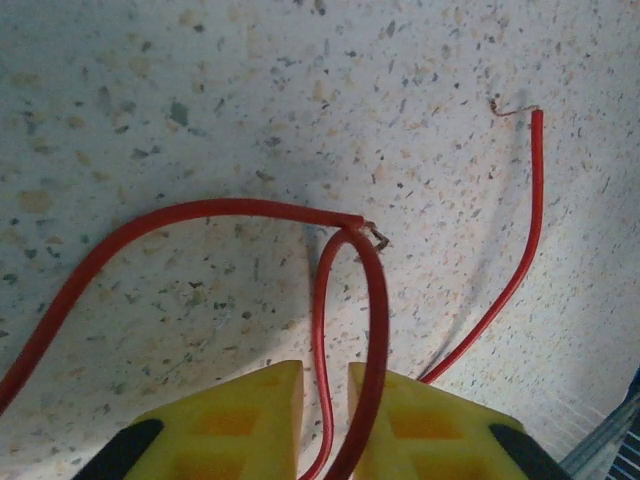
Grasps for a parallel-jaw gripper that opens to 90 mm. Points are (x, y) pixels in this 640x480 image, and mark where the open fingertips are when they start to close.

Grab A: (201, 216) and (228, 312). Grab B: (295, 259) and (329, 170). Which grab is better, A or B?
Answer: B

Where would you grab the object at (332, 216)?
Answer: [[298, 273], [354, 158]]

